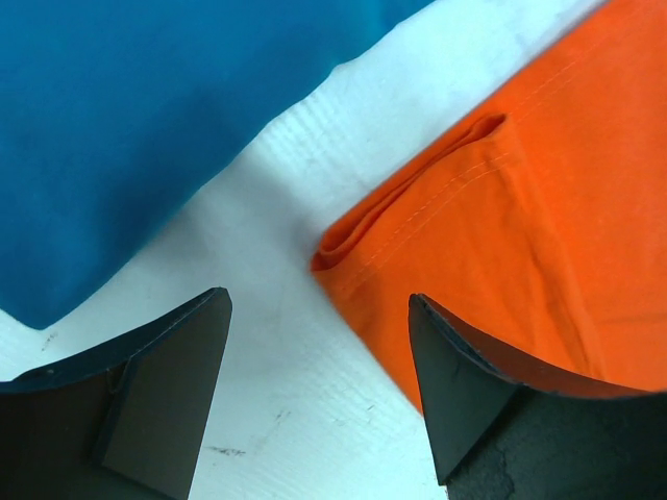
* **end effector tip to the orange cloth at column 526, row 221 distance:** 0.11 meters.
